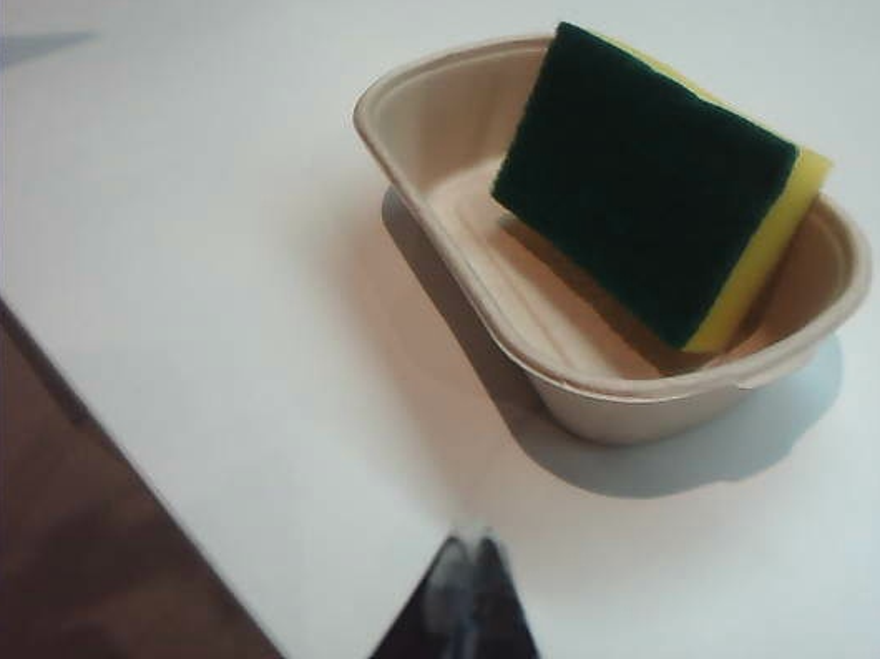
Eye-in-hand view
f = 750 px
How far does the arm still need to advance before the fingertips are even with the sponge? (Unit: cm) Answer in JSON.
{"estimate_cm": 15.4}
Left or right: which way must the jaws travel to line up with the sponge? Answer in JSON.
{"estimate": "right"}
